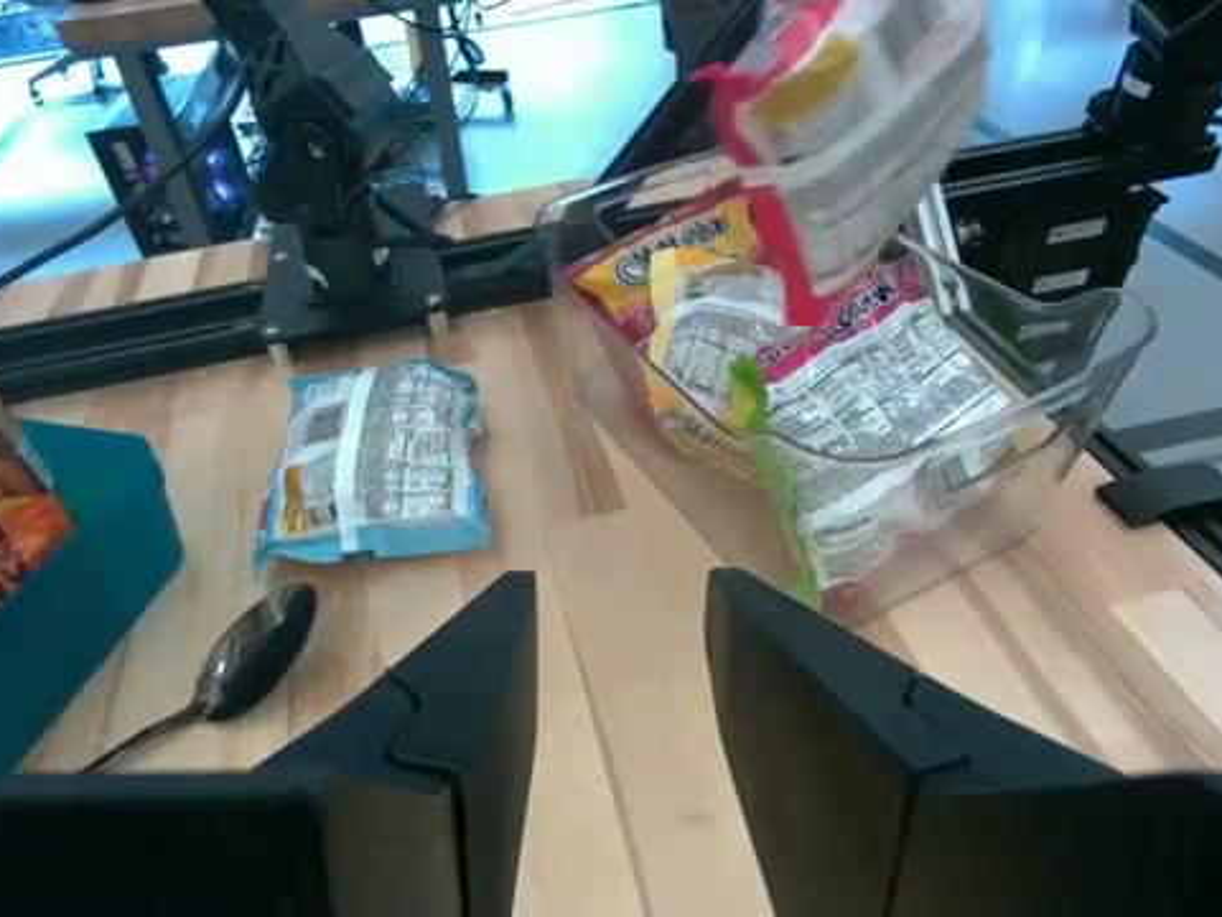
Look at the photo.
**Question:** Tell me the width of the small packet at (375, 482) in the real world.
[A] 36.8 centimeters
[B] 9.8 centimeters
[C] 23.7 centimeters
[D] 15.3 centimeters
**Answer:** [B] 9.8 centimeters

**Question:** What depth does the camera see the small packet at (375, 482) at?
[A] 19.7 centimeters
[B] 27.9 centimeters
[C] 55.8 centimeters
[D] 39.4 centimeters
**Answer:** [D] 39.4 centimeters

